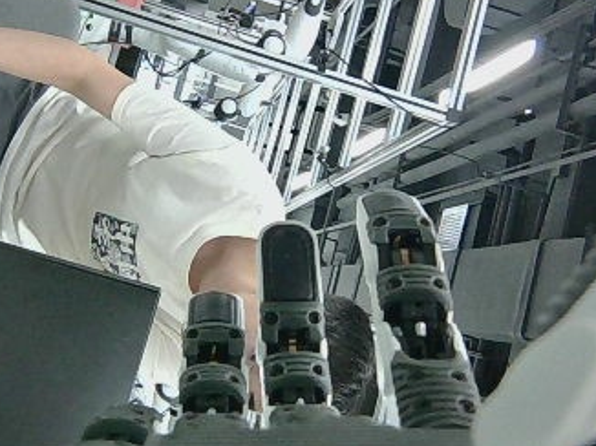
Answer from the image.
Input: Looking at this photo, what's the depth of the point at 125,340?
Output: About 57.5 cm
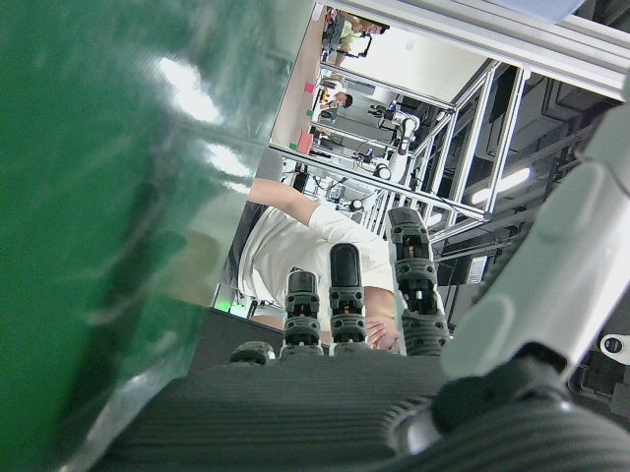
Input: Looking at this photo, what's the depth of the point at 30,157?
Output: About 6.3 cm
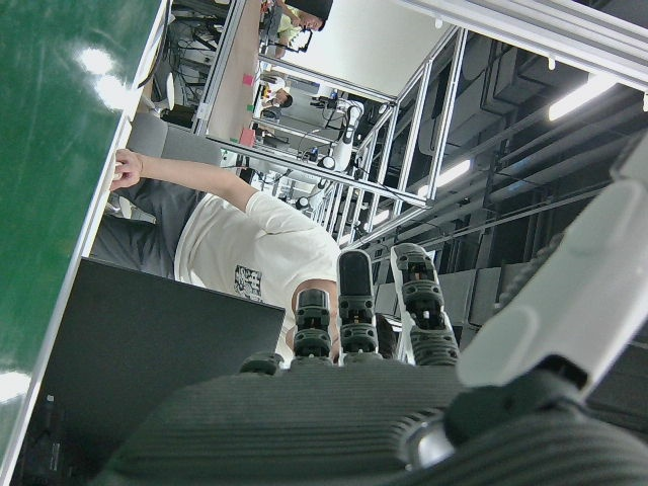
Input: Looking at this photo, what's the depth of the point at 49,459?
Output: About 56.9 cm
